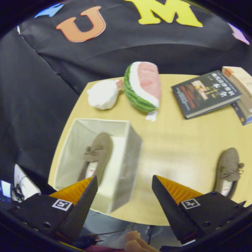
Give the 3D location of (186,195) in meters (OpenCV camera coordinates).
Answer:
(0.059, 0.078, 0.076)

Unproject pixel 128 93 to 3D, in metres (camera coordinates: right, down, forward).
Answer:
(0.008, -0.143, 0.413)

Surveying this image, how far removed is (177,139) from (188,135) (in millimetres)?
43

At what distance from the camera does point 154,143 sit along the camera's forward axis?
1.281 ft

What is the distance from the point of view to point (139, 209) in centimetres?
27.9

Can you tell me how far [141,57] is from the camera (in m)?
0.547

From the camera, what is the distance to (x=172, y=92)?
474mm

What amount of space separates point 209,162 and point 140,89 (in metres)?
0.382

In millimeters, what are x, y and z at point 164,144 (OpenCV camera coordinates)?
(133, 76, 374)

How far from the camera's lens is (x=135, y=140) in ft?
1.065

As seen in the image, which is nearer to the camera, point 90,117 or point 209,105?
point 209,105

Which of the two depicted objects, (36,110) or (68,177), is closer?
(68,177)

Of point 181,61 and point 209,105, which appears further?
point 181,61

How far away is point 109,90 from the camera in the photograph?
1.511ft

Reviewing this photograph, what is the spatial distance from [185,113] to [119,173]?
1.042 feet

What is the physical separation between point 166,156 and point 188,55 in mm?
621

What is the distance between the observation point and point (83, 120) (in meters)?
0.339

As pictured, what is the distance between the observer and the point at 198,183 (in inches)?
10.19

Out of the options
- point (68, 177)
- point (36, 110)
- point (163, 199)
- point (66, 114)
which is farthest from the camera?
point (66, 114)

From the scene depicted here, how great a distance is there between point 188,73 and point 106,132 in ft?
2.077

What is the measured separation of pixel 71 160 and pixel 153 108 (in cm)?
34.8

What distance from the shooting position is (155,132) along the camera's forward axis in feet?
1.346

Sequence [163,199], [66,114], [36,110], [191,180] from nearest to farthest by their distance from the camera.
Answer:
[163,199], [191,180], [36,110], [66,114]
